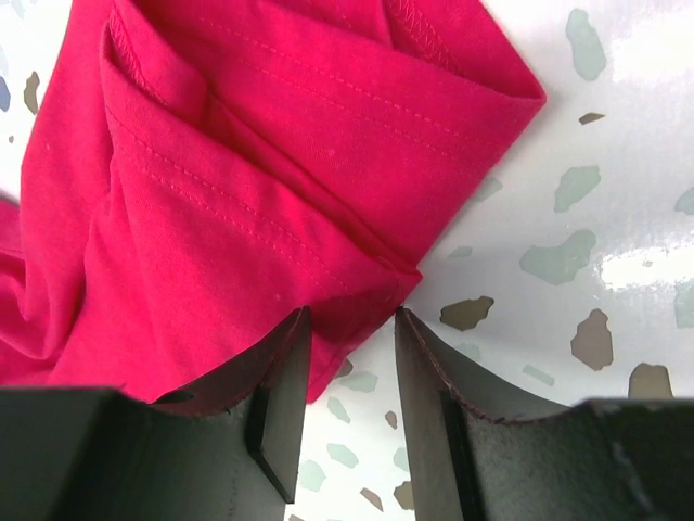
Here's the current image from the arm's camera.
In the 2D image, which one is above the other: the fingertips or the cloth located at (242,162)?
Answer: The cloth located at (242,162) appears above the fingertips in the 2D image.
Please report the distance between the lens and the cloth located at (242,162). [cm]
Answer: From the viewpoint of this photo, the cloth is 13.3 cm away.
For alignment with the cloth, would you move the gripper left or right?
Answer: Relative to the end effector, the cloth falls on the left.
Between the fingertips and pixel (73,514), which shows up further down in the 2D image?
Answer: In the 2D image, pixel (73,514) appears further down.
